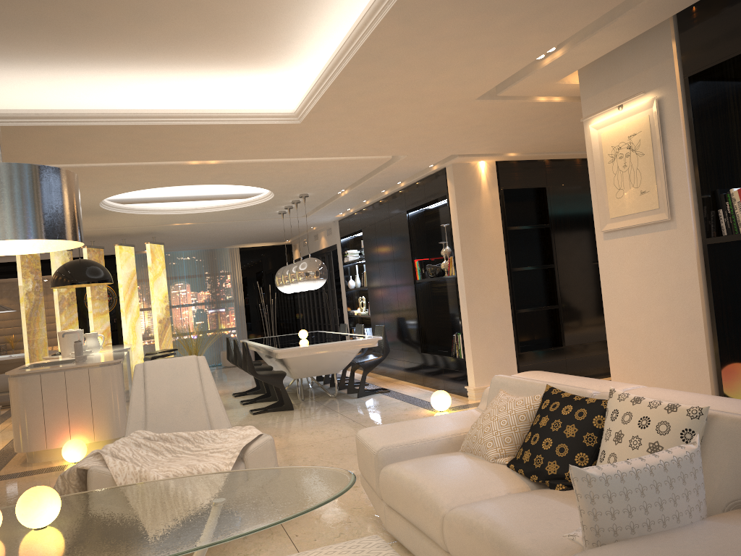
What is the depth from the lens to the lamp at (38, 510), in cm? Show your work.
Edge pixels: (15, 506), (61, 506)
Actual span parallel to the image plane: about 16.2 cm
Span in pixels = 61 - 15 = 46 px
Focal length: about 640 px
Distance = focal length * actual span / span in pixels = 640 * 16.2 / 46 = 225.4 cm
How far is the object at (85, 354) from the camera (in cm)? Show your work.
Edge pixels: (68, 355), (97, 353)
Actual span parallel to the image plane: about 33.5 cm
Span in pixels = sqrt((97 - 68)^2 + (355 - 353)^2) = 29 px
Distance = focal length * actual span / span in pixels = 640 * 33.5 / 29 = 739.3 cm
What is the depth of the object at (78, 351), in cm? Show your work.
Edge pixels: (77, 340), (79, 361)
Actual span parallel to the image plane: about 21.6 cm
Span in pixels = sqrt((79 - 77)^2 + (361 - 340)^2) = 21 px
Distance = focal length * actual span / span in pixels = 640 * 21.6 / 21 = 658.3 cm
